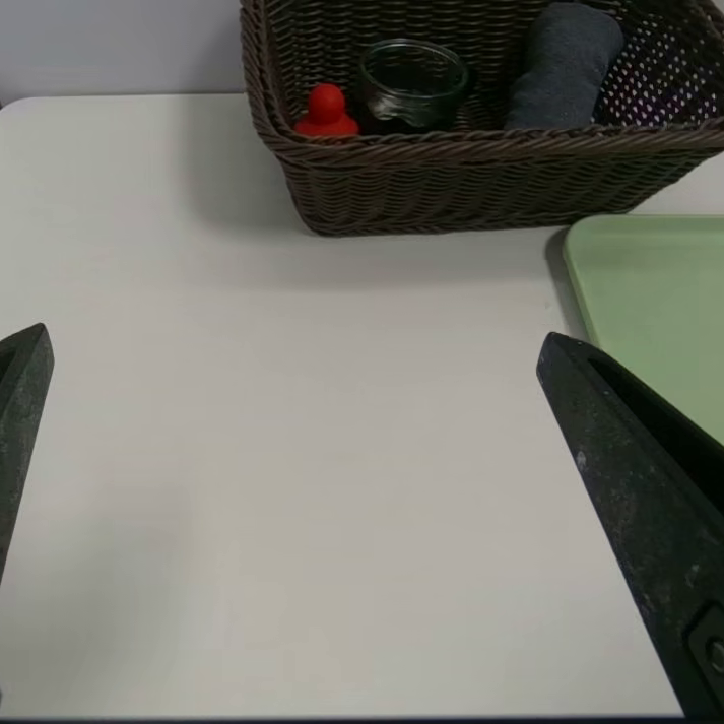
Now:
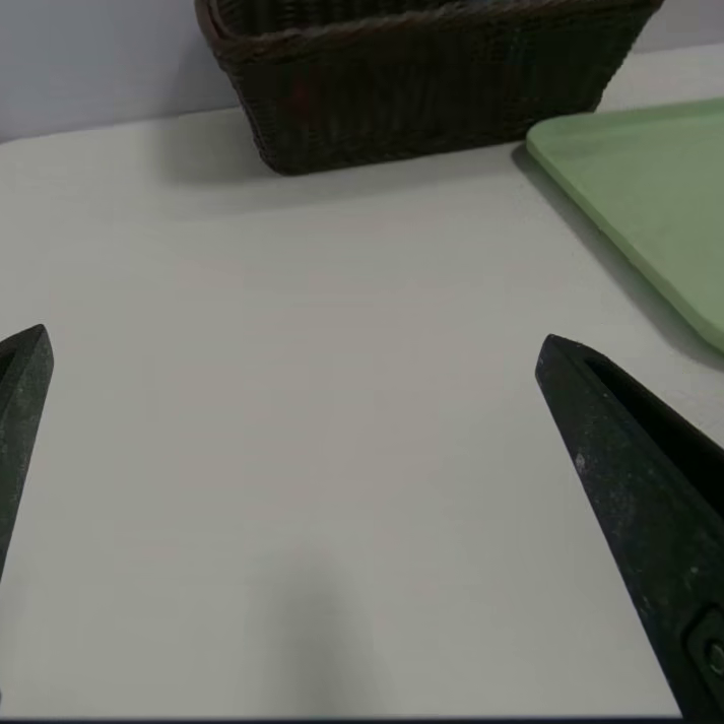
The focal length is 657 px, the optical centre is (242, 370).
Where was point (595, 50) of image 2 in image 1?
[654, 176]
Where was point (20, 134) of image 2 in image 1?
[32, 92]
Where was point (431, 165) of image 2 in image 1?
[463, 248]
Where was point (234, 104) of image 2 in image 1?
hidden
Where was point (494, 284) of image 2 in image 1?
[498, 451]
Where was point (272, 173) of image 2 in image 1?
[306, 228]
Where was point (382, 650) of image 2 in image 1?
out of view
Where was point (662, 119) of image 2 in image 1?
[702, 228]
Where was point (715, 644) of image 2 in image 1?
on the gripper
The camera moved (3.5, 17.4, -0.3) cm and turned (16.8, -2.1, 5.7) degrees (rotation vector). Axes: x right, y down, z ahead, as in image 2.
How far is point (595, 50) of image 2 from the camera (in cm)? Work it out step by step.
In image 1: (654, 176)
Lens distortion: small
Corrected for the turn = (654, 176) rotated by (-16.8, 2.1, -5.7) degrees = (655, 332)
Shift in y = 332 − 50 = 282 px
Pixels from centre = 332 − 370 = -38 px
Depth = (focal length × move down − pixels from centre × move ahead) / shift = (657 × 17.4 − (-38) × (-0.3)) / 282 = (11431.8 − 11.4) / 282 = 11420.4 / 282 = 40.5 cm
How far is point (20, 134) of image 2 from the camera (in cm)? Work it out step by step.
In image 1: (32, 92)
Lens distortion: small
Corrected for the turn = (32, 92) rotated by (-16.8, 2.1, -5.7) degrees = (57, 320)
Shift in y = 320 − 134 = 186 px
Pixels from centre = 320 − 370 = -50 px
Depth = (focal length × move down − pixels from centre × move ahead) / shift = (657 × 17.4 − (-50) × (-0.3)) / 186 = (11431.8 − 15) / 186 = 11416.8 / 186 = 61.4 cm
